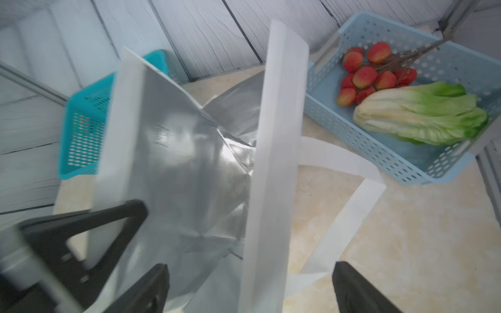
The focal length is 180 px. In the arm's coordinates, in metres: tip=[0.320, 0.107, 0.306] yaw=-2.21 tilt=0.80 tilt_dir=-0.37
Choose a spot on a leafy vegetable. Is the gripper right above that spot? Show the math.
Leafy vegetable: pixel (432, 113)
Spot straight below the gripper: (287, 235)
Error right in the picture ≈ 0.249 m
Error up in the picture ≈ 0.183 m
Picture right, in the arm's axes = (cos(yaw), sin(yaw)) = (cos(-2.21), sin(-2.21)) = (-0.597, -0.803)
Picture up, in the arm's axes = (-sin(yaw), cos(yaw)) = (0.803, -0.597)
Move = error right · picture right + error up · picture up = 0.249 · (-0.597, -0.803) + 0.183 · (0.803, -0.597) = (-0.002, -0.309) m
Target = tip + move = (0.320, 0.107) + (-0.002, -0.309) = (0.318, -0.202) m
Distance to move = √((-0.002)² + (-0.309)²) = 0.309 m
Lined up (within 0.02 m)? 0.309 ≥ 0.02, so no
